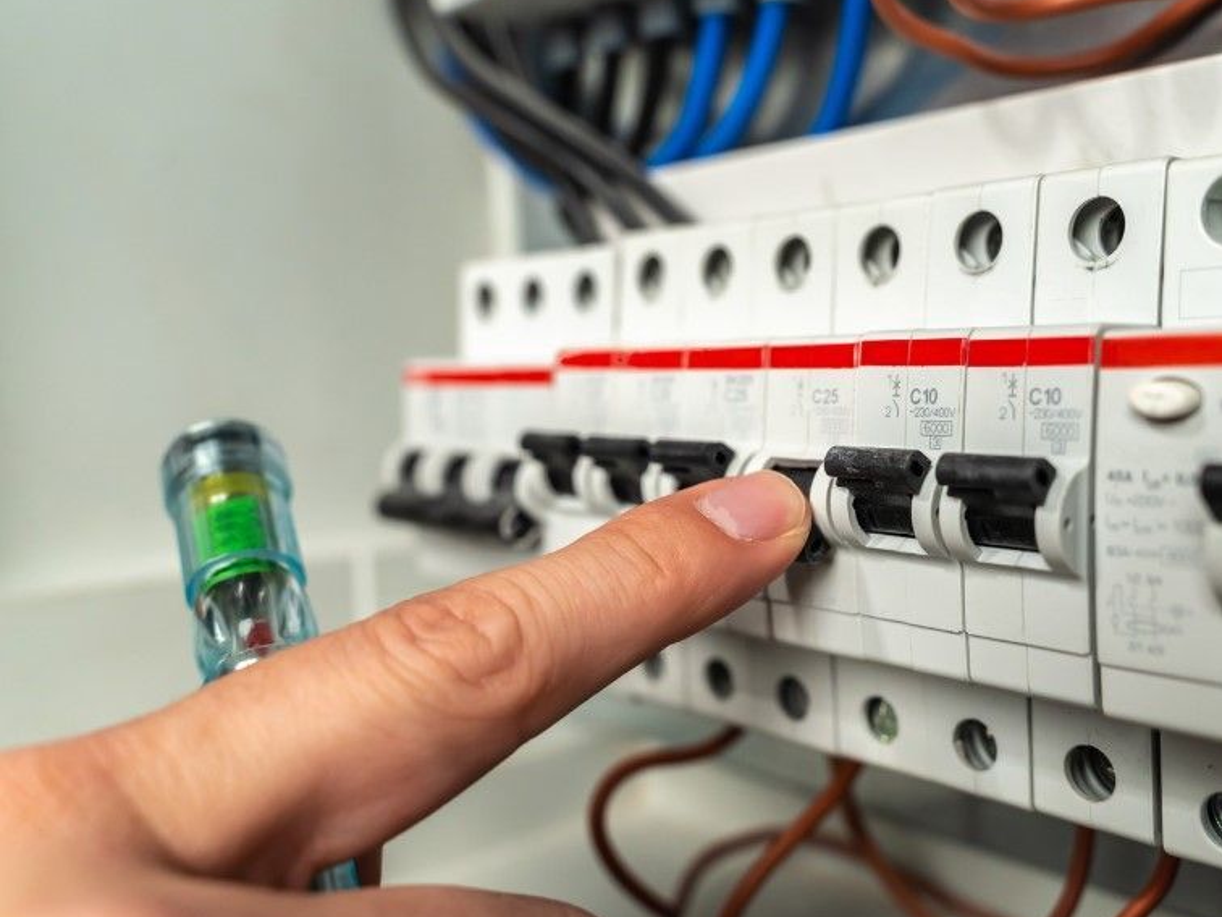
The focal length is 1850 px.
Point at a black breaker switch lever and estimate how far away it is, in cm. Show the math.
Position in the image: (461, 505)
Opposite edges: (382, 495), (537, 524)
Size in pixels = √((537 − 382)² + (524 − 495)²) = 158 px
Actual size ≈ 4.3 cm
Depth = focal length × actual size / size in pixels = 1850 × 4.3 / 158 = 50.3 cm
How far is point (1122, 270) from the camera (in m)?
0.380
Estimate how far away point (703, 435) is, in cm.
43.0
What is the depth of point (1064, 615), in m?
0.367
